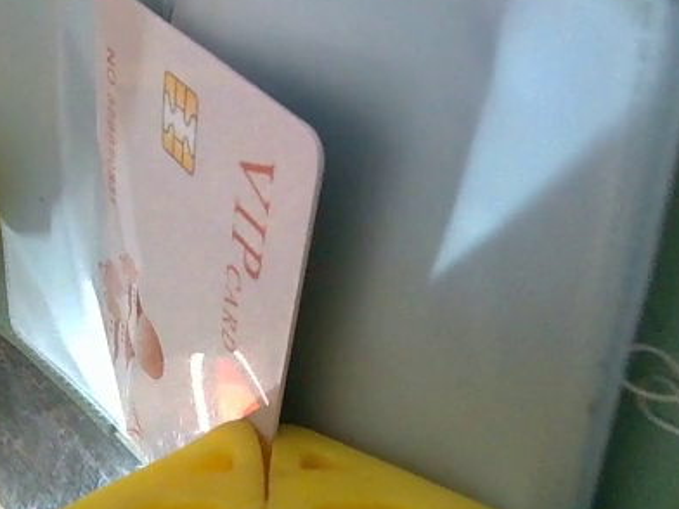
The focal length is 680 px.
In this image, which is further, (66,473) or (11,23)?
(66,473)

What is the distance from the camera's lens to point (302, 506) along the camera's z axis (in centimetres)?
7.1

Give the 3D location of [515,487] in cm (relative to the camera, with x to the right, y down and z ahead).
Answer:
(1.7, 2.3, 7.2)

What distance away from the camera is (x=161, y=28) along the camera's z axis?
0.079m

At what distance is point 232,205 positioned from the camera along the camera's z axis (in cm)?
7.9

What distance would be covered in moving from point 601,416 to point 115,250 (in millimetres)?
75

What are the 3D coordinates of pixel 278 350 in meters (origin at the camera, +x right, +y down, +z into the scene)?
(-0.007, 0.011, 0.080)

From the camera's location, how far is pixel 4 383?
0.194 metres

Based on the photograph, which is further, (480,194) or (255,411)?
(255,411)

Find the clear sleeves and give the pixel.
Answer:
[468,229]

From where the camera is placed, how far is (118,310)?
4.45 inches

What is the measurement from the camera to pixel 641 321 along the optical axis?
0.064 meters

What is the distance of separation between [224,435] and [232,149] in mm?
37

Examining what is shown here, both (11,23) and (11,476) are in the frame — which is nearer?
(11,23)

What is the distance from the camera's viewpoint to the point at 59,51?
10.2 centimetres

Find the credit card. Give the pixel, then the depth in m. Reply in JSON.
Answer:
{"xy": [210, 244], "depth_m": 0.085}

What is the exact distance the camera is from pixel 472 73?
6.0 centimetres

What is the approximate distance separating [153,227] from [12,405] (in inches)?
5.06
